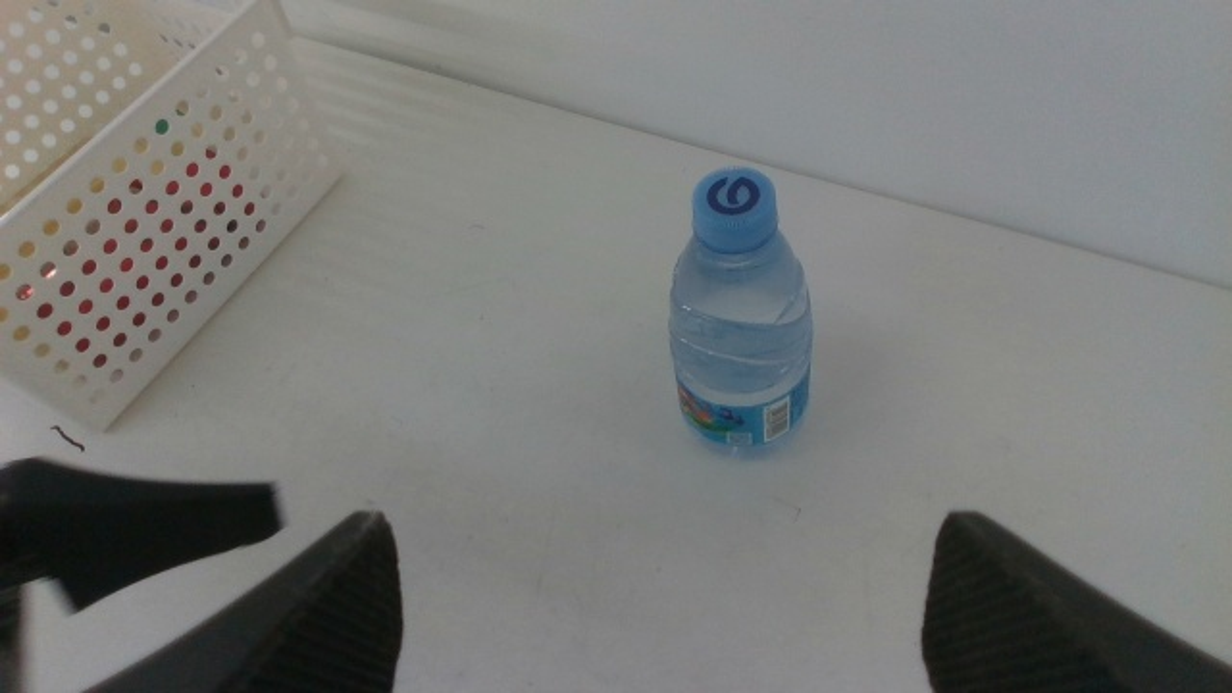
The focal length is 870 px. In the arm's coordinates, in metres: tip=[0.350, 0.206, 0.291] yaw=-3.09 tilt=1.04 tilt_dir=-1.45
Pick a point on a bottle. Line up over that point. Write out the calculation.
Bottle: at (742, 318)
Spot straight below the gripper: below the image
Error right in the image ≈ 0.025 m
Error up in the image ≈ 0.180 m
Image right, in the arm's axes = (cos(yaw), sin(yaw)) = (cos(-3.09), sin(-3.09)) = (-0.999, -0.052)
Image up, in the arm's axes = (-sin(yaw), cos(yaw)) = (0.052, -0.999)
Move = error right * image right + error up * image up = 0.025 * (-0.999, -0.052) + 0.180 * (0.052, -0.999) = (-0.016, -0.181) m
New position = tip + move = (0.350, 0.206) + (-0.016, -0.181) = (0.334, 0.025) m
Length of the move = sqrt((-0.016)^2 + (-0.181)^2) = 0.182 m
Lined up before moving (within 0.02 m)? 0.182 >= 0.02, so no
